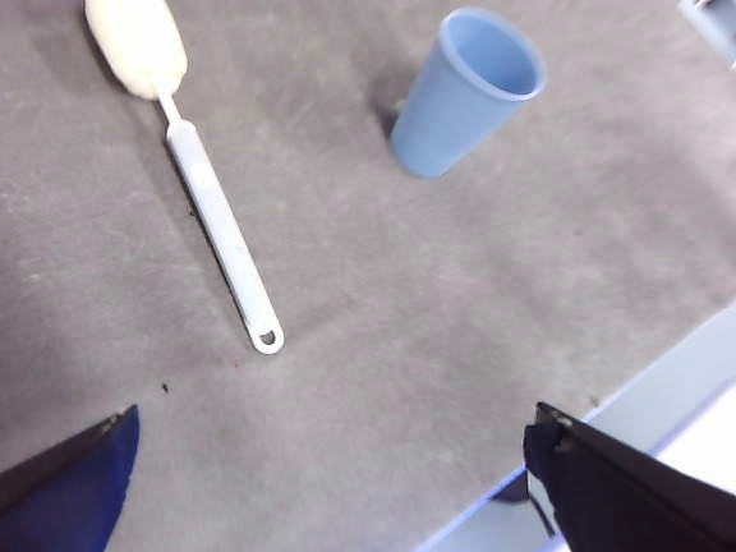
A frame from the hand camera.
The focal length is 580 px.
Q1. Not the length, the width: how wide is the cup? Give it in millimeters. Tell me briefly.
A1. Probably around 70 mm.

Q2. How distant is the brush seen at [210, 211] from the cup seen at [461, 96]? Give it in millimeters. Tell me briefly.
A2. Best guess: 190 mm.

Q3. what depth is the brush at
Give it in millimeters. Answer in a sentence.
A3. I'd say 374 mm.

